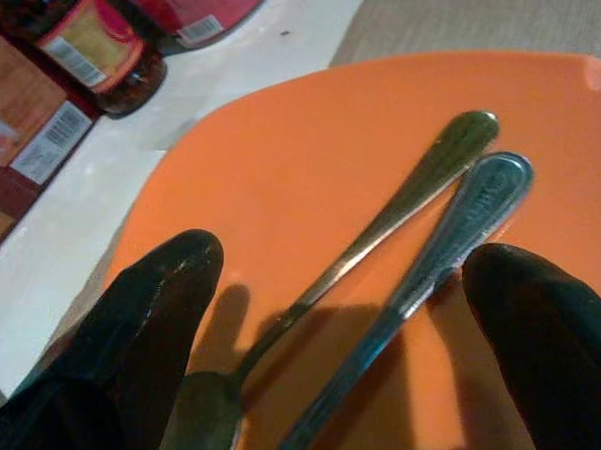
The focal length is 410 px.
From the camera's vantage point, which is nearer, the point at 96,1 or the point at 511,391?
the point at 511,391

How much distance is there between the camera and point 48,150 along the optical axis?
1.011 feet

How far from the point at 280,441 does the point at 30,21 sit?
27.9cm

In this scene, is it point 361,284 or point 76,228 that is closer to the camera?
point 361,284

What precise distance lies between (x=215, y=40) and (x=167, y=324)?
0.28 metres

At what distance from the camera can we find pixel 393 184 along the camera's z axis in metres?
0.15

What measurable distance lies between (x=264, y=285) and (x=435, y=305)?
0.06 meters

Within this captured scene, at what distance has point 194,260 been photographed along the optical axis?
0.09 meters

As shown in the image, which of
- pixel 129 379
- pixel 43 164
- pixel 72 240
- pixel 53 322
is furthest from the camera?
pixel 43 164

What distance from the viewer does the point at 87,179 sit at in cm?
29.4

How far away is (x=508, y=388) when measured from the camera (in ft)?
0.27

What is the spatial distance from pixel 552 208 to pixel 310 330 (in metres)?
0.08

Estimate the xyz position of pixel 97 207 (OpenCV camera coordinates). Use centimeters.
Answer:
(-13.2, -1.1, 26.7)

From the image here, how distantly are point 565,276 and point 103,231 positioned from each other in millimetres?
243

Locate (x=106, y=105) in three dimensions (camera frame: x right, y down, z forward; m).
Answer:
(-0.145, -0.089, 0.306)

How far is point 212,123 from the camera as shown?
0.21 meters

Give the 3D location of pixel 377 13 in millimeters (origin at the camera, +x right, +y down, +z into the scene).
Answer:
(42, -114, 218)

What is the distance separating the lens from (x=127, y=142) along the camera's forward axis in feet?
0.96

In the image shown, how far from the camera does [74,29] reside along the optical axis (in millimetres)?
261

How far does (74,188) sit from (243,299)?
0.21 meters

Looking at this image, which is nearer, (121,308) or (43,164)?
(121,308)

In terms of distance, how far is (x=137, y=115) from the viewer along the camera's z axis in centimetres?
30.7

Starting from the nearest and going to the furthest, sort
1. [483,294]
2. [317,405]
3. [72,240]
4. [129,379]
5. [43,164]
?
[129,379], [483,294], [317,405], [72,240], [43,164]
